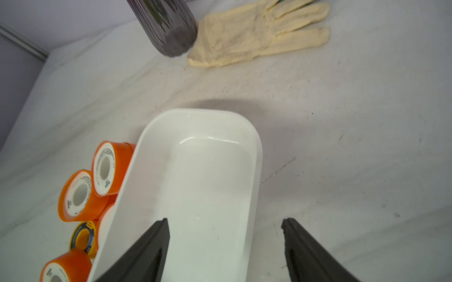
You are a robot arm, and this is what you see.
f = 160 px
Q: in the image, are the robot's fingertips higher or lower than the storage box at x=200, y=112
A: The robot's fingertips are lower in the image.
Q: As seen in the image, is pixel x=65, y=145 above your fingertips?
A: Yes.
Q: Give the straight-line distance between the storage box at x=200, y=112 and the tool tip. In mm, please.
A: The fingertips are 129 mm from the storage box at x=200, y=112.
